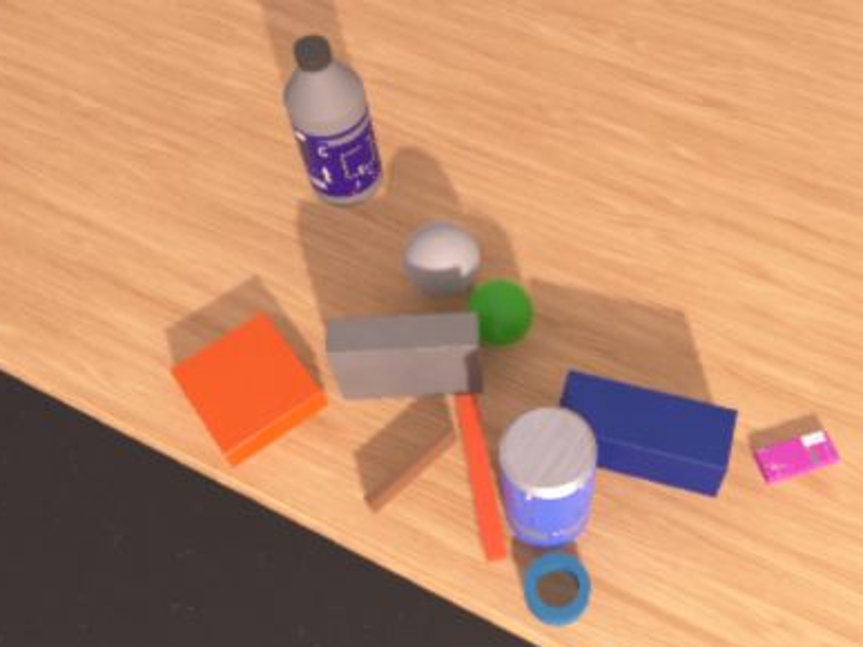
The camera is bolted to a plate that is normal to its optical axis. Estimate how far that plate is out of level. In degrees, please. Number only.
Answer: 30
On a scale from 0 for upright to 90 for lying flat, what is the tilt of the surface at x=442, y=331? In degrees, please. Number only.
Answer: 90
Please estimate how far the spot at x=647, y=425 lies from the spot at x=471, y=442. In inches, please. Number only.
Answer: 5.7
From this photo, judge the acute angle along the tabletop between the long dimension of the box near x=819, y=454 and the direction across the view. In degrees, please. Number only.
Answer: 15
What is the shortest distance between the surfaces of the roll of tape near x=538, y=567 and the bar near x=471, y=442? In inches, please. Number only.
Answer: 0.8
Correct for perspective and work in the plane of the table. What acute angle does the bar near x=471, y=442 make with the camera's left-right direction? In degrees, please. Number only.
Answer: 81
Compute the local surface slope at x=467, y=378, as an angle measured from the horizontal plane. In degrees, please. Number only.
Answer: 90
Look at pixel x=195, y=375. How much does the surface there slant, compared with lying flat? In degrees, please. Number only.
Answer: 0
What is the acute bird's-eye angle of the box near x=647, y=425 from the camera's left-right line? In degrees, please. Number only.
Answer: 18
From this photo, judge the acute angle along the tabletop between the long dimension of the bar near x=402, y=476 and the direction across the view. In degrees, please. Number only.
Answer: 42
